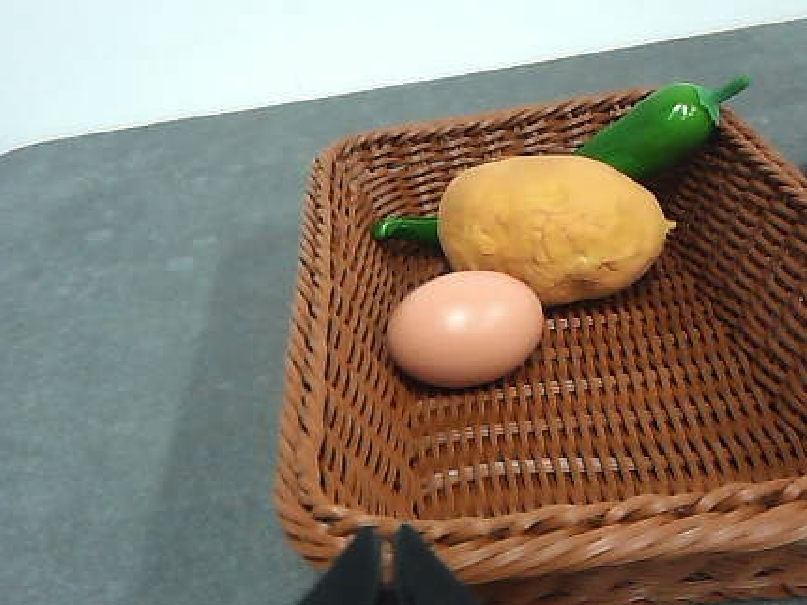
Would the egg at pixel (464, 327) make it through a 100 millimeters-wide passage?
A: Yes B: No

A

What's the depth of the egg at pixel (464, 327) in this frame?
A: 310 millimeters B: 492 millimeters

A

